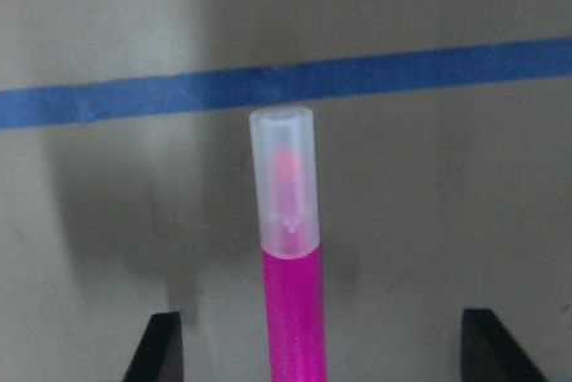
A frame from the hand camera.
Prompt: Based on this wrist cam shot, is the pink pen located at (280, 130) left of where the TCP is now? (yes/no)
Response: yes

